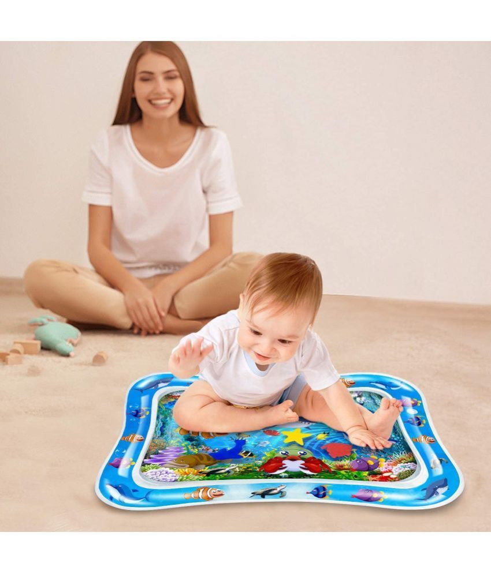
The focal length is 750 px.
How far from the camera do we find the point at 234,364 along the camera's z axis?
1386 millimetres

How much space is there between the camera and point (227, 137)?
2.59 m

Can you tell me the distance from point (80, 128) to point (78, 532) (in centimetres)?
190

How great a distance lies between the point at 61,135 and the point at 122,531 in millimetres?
1917

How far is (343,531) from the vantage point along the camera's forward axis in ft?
3.60

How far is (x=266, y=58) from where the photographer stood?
2664 mm

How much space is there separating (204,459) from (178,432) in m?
0.13

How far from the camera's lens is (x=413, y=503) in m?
1.15

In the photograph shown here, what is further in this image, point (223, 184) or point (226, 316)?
point (223, 184)

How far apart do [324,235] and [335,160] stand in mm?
271

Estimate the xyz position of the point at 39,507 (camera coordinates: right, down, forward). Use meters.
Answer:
(-0.31, 0.34, 1.14)

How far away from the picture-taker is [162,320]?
215 centimetres

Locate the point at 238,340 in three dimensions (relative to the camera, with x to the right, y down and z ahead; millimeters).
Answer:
(-12, 94, 1339)

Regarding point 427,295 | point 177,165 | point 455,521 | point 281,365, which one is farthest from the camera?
point 427,295

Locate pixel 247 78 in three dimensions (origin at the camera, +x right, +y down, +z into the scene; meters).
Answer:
(0.01, -0.74, 2.67)

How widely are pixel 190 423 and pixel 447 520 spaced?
19.4 inches

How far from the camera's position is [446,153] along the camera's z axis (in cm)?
265

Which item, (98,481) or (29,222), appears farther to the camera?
(29,222)

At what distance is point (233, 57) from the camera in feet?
8.74

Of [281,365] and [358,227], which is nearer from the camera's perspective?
[281,365]

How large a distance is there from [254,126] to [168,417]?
1482mm

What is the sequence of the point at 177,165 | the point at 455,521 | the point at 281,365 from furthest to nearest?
the point at 177,165, the point at 281,365, the point at 455,521

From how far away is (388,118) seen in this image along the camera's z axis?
8.74ft
